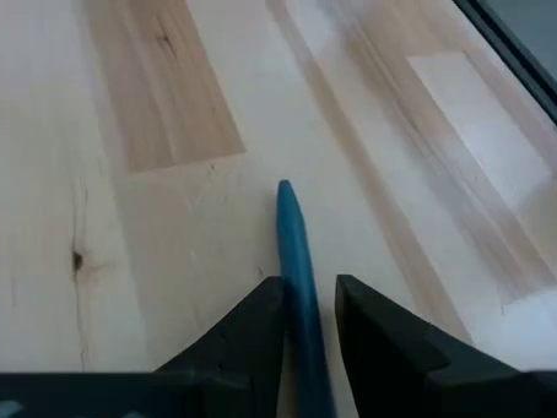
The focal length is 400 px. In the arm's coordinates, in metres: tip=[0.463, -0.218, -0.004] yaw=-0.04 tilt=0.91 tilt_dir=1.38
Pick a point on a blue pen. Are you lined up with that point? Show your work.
Blue pen: at (290, 227)
Spot straight below the gripper: (305, 293)
Error right in the picture: about -0.007 m
Error up in the picture: about 0.014 m
Picture right, in the arm's axes = (cos(yaw), sin(yaw)) = (cos(-0.04), sin(-0.04)) = (0.999, -0.040)
Picture up, in the arm's axes = (-sin(yaw), cos(yaw)) = (0.040, 0.999)
Move = error right * picture right + error up * picture up = -0.007 * (0.999, -0.040) + 0.014 * (0.040, 0.999) = (-0.006, 0.014) m
Goal = tip + move = (0.463, -0.218) + (-0.006, 0.014) = (0.457, -0.204) m
Length of the move = sqrt((-0.006)^2 + 0.014^2) = 0.015 m
Lined up (within 0.02 m)? 0.015 < 0.02, so yes
